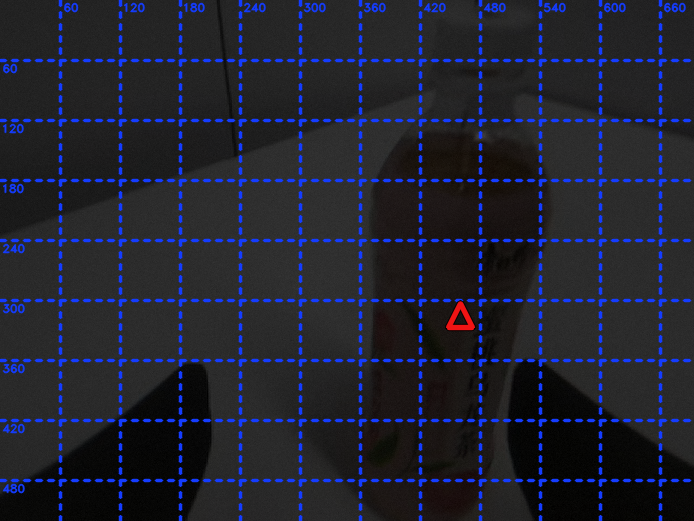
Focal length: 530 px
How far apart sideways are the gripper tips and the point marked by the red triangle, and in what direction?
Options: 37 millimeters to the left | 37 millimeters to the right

37 millimeters to the right

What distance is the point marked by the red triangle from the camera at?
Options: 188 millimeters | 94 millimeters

188 millimeters

